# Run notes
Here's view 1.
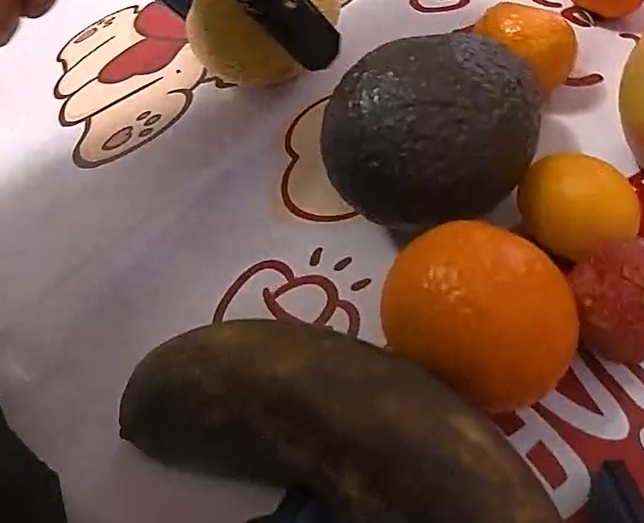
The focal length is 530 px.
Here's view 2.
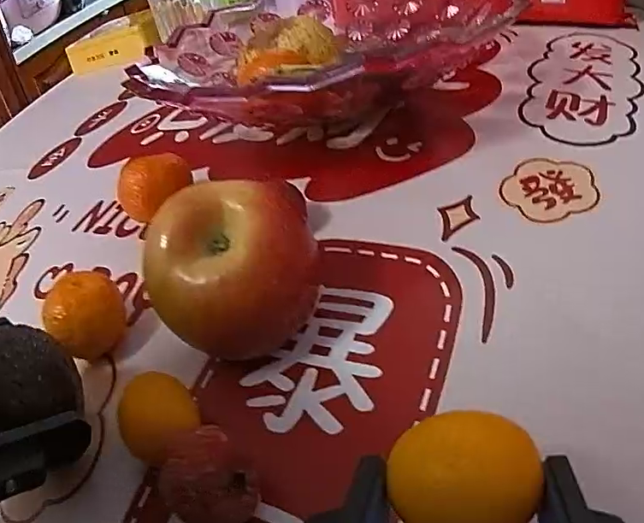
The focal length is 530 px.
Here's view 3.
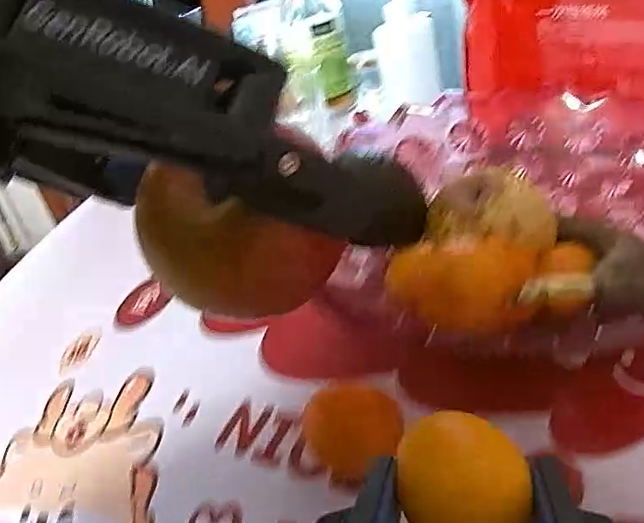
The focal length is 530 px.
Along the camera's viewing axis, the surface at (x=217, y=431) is 26.8 cm out.
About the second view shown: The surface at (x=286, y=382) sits 19.1 cm from the camera.
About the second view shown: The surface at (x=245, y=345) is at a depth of 18.4 cm.
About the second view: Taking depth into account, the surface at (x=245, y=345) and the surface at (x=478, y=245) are 10.9 cm apart.
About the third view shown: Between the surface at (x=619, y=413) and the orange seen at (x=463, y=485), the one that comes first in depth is the orange seen at (x=463, y=485).
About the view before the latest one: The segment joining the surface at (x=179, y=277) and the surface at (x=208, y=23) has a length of 31.1 cm.
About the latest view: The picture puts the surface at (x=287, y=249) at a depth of 15.0 cm.
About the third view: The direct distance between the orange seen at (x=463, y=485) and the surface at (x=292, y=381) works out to 19.4 cm.
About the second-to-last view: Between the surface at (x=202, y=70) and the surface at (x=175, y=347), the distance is 24.4 cm.
